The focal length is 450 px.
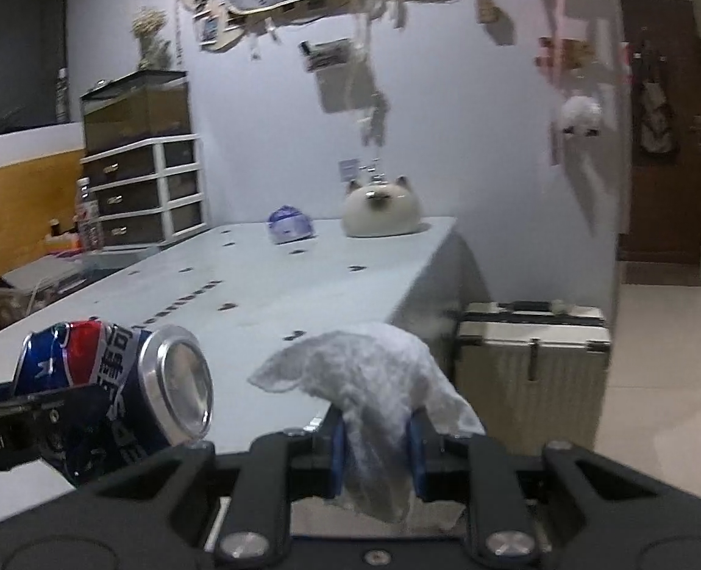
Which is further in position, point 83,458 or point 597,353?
point 597,353

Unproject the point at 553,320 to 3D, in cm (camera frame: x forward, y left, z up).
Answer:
(94.8, -45.4, -7.8)

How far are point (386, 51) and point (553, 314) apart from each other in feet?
2.459

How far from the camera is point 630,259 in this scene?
278.6 cm

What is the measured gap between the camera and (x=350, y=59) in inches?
39.95

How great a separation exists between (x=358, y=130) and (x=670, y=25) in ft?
9.121

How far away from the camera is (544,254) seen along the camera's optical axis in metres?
1.029

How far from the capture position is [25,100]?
1.236 meters

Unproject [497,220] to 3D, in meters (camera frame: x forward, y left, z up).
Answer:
(1.048, -0.352, 0.157)

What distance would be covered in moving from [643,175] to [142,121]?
9.701 ft

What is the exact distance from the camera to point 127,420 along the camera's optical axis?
6.95 inches

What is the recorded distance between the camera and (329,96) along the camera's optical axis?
110.3cm

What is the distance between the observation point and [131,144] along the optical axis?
1099mm

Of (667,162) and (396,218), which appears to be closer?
(396,218)

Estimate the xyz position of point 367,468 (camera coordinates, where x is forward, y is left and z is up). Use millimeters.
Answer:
(118, -4, -50)

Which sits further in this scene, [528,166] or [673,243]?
[673,243]

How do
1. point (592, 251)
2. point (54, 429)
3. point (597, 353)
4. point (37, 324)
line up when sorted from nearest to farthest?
1. point (54, 429)
2. point (37, 324)
3. point (597, 353)
4. point (592, 251)

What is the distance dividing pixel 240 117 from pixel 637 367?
1.787 m

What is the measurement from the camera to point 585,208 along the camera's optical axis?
0.959 m

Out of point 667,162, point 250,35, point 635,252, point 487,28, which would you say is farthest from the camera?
point 635,252

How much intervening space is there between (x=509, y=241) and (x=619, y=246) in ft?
0.924

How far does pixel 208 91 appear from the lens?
1.222m

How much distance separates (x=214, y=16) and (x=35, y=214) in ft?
2.853
